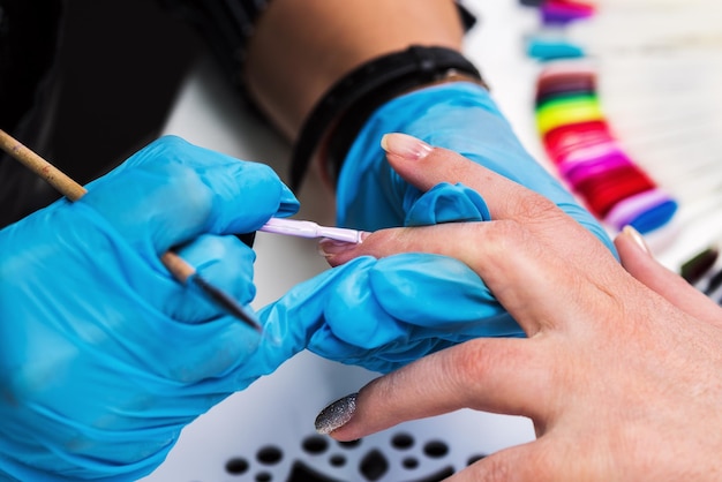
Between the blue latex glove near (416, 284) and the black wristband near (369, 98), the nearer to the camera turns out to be the blue latex glove.
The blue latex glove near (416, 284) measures 9.4cm across.
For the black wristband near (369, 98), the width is 1.7cm.
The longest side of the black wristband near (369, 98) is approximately 7.8cm.
